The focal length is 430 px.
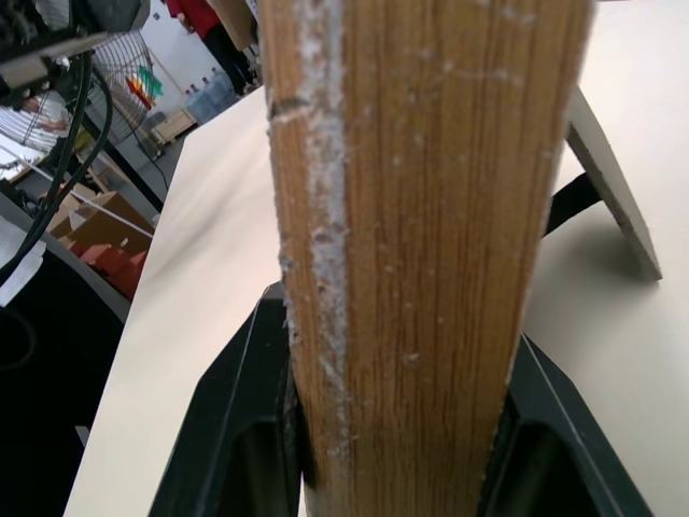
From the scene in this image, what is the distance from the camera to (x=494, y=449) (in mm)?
60

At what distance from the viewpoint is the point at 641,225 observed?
0.377 feet

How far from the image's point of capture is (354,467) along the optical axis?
0.060m

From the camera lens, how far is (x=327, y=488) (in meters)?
0.064

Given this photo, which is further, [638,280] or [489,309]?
[638,280]

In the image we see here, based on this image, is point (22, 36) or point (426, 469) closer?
point (426, 469)

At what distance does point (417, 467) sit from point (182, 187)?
0.467m

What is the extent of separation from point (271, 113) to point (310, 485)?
2.18 inches

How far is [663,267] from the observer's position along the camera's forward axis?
0.125 meters

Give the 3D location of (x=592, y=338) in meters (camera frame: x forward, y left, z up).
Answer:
(0.123, -0.074, -0.024)

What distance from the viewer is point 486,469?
0.062 meters

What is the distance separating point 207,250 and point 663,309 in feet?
0.896

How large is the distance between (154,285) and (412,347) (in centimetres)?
30.6

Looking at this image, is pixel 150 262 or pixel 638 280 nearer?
pixel 638 280

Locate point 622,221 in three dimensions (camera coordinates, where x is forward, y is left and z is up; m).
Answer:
(0.109, -0.074, 0.010)

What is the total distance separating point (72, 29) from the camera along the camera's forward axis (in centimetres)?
19.5

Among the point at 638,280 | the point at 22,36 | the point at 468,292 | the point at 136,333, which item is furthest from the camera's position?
the point at 136,333

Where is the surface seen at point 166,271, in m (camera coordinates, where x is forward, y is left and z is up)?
(0.327, 0.133, -0.011)

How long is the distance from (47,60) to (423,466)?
0.795 ft

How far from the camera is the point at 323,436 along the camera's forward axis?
5.9 centimetres

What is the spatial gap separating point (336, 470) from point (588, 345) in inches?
3.74

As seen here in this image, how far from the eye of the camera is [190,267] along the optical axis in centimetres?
30.8

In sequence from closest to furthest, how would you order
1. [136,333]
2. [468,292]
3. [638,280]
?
[468,292]
[638,280]
[136,333]
